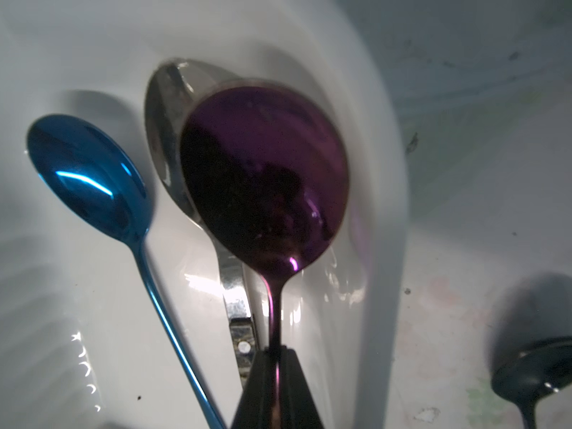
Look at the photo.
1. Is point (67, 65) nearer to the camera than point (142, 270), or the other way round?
point (67, 65)
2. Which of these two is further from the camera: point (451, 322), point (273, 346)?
point (451, 322)
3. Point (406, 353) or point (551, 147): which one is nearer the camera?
point (551, 147)
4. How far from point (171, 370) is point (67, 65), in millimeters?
150 millimetres
